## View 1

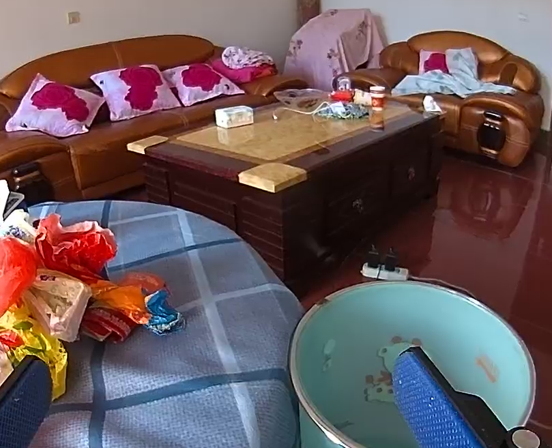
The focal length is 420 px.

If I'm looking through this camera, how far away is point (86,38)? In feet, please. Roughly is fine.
around 9 ft
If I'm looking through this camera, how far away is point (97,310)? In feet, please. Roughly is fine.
around 1 ft
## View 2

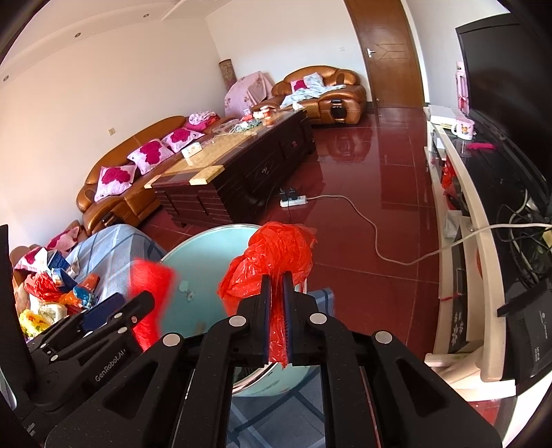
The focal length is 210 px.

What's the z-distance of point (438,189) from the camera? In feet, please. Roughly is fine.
around 3 ft
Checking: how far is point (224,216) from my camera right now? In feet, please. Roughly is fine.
around 4 ft
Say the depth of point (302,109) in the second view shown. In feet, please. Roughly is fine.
around 5 ft
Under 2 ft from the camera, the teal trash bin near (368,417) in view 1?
yep
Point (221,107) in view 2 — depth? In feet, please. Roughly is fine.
around 11 ft
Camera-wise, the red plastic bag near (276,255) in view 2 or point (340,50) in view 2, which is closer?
the red plastic bag near (276,255) in view 2
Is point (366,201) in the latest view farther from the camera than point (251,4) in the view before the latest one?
nope
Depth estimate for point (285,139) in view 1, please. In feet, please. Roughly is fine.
around 5 ft
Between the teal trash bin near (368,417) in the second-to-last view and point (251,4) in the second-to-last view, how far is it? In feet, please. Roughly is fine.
around 13 ft
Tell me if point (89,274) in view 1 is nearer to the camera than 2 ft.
yep
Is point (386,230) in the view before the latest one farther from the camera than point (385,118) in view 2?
nope
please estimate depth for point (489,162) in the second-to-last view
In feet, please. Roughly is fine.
around 8 ft
